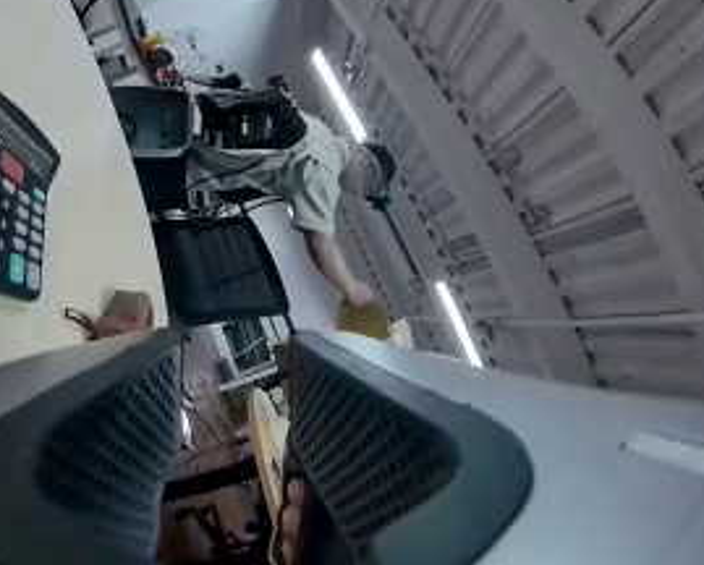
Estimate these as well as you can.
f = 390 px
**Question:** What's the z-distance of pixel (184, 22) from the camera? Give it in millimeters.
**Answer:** I'd say 3186 millimeters.

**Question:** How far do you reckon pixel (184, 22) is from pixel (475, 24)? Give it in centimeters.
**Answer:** Straight line: 287.5 centimeters.

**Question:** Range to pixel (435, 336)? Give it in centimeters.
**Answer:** Close to 514.9 centimeters.

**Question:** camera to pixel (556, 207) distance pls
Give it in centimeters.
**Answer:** Pixel (556, 207) sits about 292.6 centimeters away.

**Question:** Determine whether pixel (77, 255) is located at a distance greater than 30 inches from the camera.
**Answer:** no

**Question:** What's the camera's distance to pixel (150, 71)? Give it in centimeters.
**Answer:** Depth: 170.2 centimeters.

